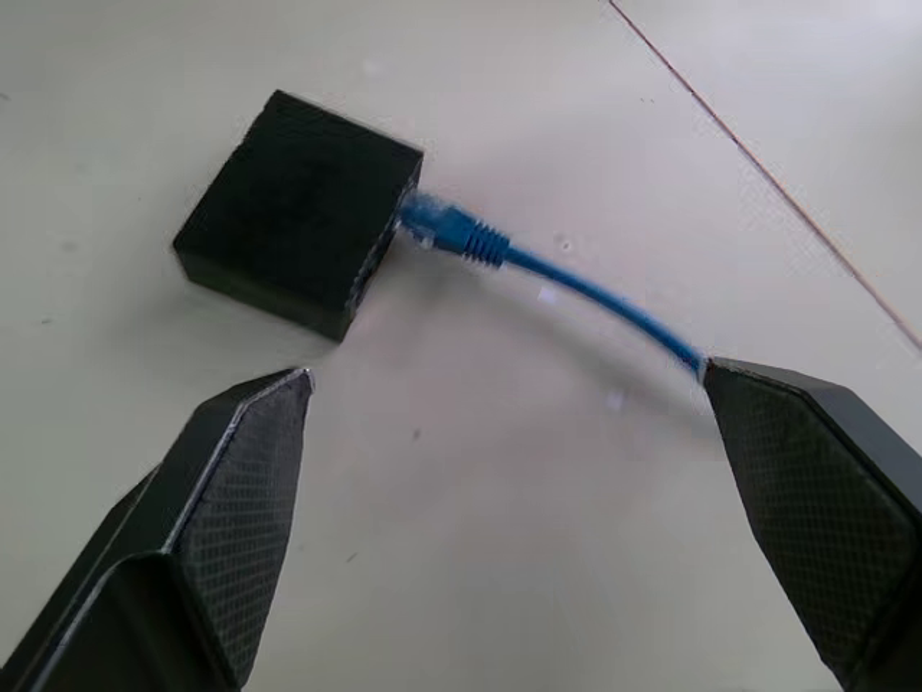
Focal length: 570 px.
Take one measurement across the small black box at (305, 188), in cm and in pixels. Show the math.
Real span: about 5.7 cm
Opposite edges: (254, 305), (337, 115)
Span in pixels = sqrt((337 - 254)^2 + (305 - 115)^2) = 207 px
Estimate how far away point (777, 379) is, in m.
0.08
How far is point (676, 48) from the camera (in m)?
0.22
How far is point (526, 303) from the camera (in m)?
0.16
